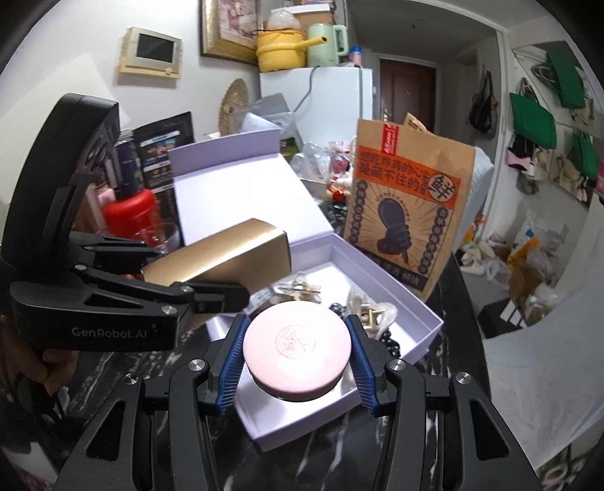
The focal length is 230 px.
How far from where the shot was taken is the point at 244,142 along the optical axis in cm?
39.9

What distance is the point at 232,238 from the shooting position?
15.6cm

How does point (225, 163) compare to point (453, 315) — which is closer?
point (453, 315)

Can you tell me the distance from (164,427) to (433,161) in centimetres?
41.6

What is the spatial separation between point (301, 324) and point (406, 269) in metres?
0.242

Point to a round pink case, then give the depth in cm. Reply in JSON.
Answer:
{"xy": [296, 350], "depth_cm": 9.5}

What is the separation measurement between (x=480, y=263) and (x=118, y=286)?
2.013m

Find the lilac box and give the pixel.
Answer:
(422, 302)

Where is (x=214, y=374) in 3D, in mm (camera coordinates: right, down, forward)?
(-30, 42, 73)

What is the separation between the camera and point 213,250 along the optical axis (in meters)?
0.145

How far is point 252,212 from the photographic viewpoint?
0.355 meters

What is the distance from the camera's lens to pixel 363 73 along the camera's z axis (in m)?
0.721

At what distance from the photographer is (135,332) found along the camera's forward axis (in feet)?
0.234

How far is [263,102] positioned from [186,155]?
0.315m

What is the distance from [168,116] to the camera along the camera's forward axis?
0.536 m

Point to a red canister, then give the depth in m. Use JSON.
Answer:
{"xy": [131, 211], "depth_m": 0.299}

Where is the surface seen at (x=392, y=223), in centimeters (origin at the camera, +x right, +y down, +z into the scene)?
(12.6, -4.5, 28.7)

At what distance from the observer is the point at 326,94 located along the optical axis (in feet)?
2.669

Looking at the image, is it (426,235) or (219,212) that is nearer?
(426,235)

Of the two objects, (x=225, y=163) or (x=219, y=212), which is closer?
(x=219, y=212)
